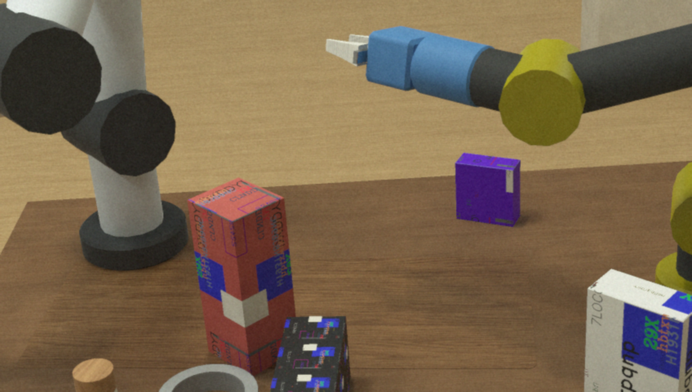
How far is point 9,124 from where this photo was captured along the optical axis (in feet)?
12.214

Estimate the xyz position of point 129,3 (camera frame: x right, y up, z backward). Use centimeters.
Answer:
(-25.1, 22.3, -135.7)

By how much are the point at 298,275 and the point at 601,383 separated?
1.543 ft

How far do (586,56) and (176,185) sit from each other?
2226 millimetres

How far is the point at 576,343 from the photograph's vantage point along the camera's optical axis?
1260 mm

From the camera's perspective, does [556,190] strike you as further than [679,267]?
Yes

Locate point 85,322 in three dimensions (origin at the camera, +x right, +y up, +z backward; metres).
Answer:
(-0.303, -0.147, -1.362)

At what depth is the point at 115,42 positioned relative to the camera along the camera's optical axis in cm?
136.3

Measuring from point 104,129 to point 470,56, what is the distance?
45.5 cm

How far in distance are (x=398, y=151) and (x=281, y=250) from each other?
7.067 feet

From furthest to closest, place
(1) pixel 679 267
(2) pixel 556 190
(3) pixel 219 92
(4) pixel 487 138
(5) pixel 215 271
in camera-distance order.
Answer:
(3) pixel 219 92, (4) pixel 487 138, (2) pixel 556 190, (1) pixel 679 267, (5) pixel 215 271

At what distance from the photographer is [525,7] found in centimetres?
442.6

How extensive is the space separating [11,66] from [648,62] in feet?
1.965

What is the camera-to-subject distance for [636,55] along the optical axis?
3.693 feet

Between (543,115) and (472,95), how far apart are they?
88mm

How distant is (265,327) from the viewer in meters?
1.234

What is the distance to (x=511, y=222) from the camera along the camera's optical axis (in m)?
1.496

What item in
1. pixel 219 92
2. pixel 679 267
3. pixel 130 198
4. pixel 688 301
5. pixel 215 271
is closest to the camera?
pixel 688 301

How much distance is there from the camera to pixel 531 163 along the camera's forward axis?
3223mm

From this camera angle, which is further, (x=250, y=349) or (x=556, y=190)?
(x=556, y=190)

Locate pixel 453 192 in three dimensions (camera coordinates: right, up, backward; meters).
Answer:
(0.146, 0.005, -1.598)

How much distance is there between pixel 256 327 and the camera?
122.4cm
